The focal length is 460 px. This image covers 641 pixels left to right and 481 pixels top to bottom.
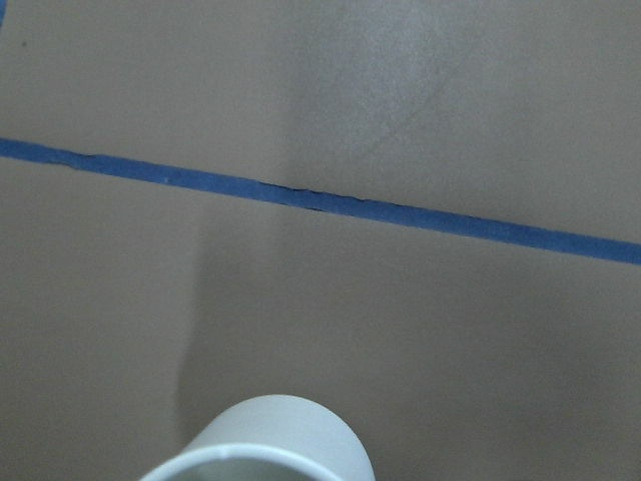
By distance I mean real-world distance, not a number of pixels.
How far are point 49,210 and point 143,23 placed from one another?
105 mm

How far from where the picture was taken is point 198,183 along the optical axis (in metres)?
0.223

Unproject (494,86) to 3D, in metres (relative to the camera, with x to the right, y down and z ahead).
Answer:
(0.082, -0.073, 0.221)

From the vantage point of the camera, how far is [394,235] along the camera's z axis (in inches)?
8.67

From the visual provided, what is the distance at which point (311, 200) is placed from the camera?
220 mm

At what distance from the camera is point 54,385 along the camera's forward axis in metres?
0.220

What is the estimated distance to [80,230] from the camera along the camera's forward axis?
0.741ft

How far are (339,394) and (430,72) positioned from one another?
0.522 ft

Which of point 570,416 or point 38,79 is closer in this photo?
point 570,416

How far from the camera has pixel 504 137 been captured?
0.220 m

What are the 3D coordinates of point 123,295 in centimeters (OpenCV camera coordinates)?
(-9.5, 2.7, 22.3)

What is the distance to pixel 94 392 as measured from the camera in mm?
220

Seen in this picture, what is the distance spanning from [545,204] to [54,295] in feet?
0.781

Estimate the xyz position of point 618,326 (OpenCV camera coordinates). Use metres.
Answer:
(0.136, 0.040, 0.212)

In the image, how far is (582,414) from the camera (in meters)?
0.209

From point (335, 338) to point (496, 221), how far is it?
0.305 feet

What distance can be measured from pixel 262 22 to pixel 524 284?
0.179 meters

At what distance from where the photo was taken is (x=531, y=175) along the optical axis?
0.716ft

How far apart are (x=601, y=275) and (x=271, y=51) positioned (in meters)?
0.190
